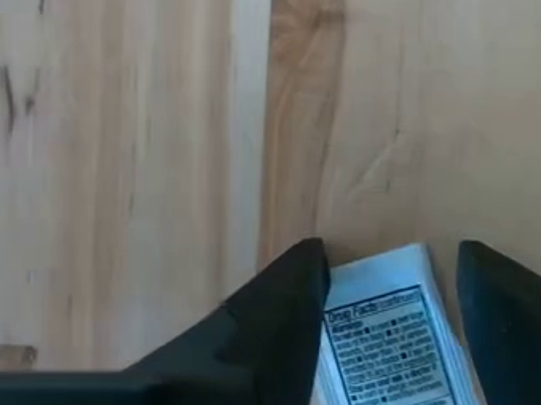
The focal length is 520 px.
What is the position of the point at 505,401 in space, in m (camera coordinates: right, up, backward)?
(0.037, -0.032, -0.078)

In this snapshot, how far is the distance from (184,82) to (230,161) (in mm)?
17

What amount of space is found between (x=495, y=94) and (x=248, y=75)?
47 mm

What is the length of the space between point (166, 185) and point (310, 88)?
0.032 m

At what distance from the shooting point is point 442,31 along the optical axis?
93 mm

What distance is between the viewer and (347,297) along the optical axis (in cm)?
10.1

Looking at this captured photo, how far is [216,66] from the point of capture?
9.6 cm

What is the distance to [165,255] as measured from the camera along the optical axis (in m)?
0.102

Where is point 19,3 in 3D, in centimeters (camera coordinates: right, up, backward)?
(-4.4, 3.5, -9.7)

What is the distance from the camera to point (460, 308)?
10.0 centimetres

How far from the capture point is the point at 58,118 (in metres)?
0.099

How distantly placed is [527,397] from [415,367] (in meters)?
0.032

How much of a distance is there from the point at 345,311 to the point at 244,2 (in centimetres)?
6.1

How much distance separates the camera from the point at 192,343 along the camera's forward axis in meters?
0.064

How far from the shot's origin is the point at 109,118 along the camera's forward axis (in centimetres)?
9.9

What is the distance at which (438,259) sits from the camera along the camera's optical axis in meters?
0.099

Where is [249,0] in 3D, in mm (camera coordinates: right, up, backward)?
(-4, 37, -94)

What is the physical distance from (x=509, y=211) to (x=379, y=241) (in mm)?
27
